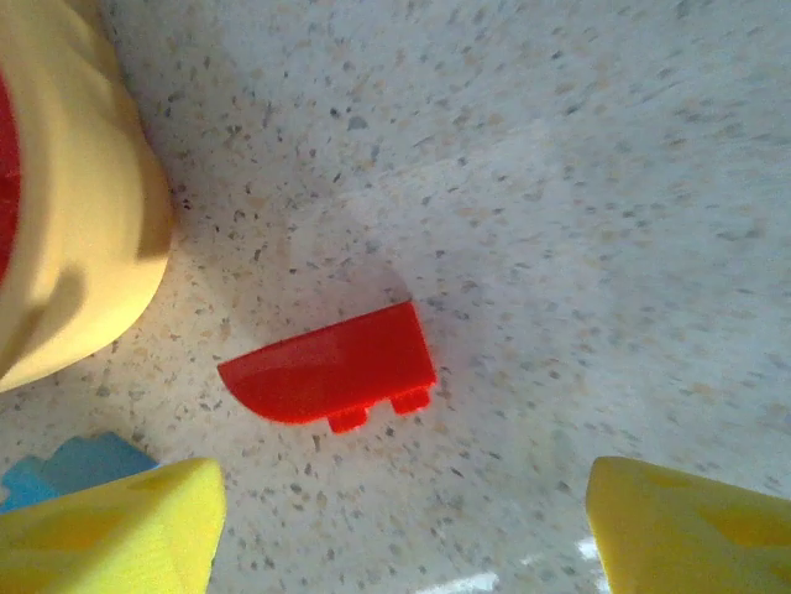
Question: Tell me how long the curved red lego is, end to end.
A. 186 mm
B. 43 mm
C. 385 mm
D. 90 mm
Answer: B

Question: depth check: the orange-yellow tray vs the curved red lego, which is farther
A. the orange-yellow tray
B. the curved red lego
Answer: B

